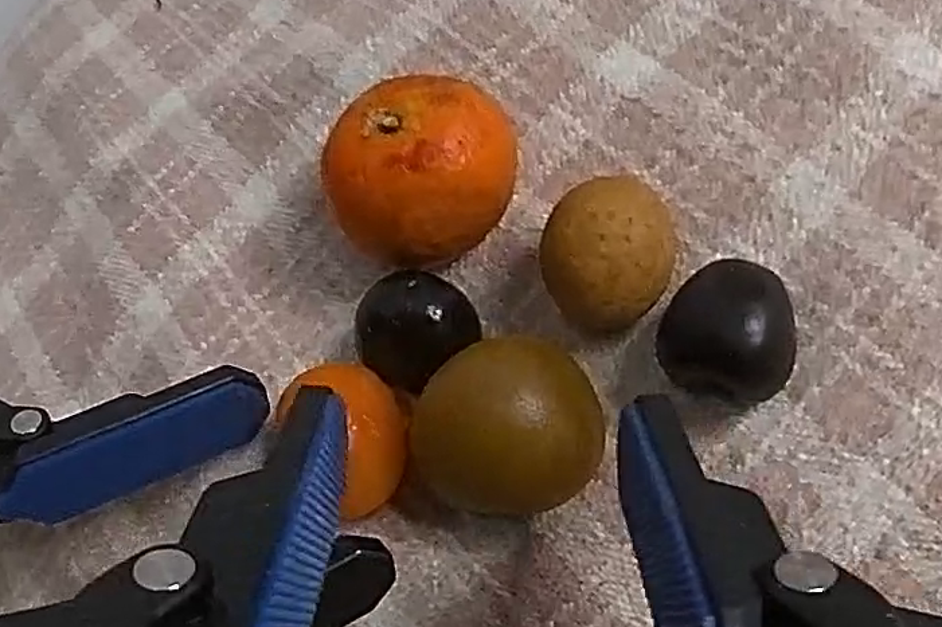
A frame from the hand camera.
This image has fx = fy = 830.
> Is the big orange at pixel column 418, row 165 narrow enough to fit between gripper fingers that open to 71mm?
Yes.
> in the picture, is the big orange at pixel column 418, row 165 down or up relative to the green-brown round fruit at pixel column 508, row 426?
Up.
